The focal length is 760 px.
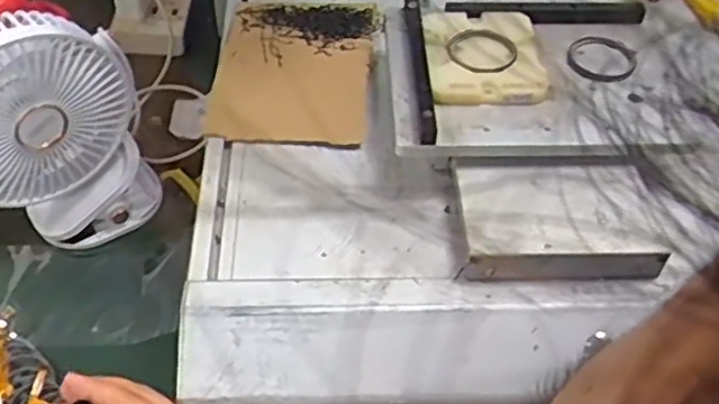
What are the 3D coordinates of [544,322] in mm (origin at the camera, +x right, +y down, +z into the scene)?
(107, 70, 436)

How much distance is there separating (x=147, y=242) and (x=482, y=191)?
1.137 feet

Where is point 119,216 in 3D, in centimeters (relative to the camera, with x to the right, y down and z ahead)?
(-20.2, 1.2, 63.7)

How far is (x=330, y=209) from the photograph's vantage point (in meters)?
0.48

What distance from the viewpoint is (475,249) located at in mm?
442

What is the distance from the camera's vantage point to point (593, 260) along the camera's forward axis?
43.9 centimetres

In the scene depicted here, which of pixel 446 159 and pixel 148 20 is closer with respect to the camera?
pixel 446 159

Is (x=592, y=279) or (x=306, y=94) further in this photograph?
(x=306, y=94)

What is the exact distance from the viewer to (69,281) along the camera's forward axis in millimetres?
676

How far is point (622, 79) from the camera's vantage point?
1.651ft

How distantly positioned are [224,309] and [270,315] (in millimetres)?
27

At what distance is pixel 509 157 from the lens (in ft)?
1.54

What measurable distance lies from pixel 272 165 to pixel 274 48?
119 mm

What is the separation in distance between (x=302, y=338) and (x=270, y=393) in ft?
0.12

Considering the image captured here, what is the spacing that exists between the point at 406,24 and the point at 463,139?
108 mm

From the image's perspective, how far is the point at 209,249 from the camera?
0.47 meters

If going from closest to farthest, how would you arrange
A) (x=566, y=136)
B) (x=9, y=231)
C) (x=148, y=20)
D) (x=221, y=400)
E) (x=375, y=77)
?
(x=221, y=400) < (x=566, y=136) < (x=375, y=77) < (x=9, y=231) < (x=148, y=20)

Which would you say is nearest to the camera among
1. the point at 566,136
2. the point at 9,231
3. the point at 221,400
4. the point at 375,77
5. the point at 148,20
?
the point at 221,400

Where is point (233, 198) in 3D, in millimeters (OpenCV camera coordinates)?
(-82, -3, 489)

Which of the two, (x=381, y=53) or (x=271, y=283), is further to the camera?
(x=381, y=53)

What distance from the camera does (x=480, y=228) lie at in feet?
1.46

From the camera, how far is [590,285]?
447mm

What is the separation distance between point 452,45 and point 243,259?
0.20 meters
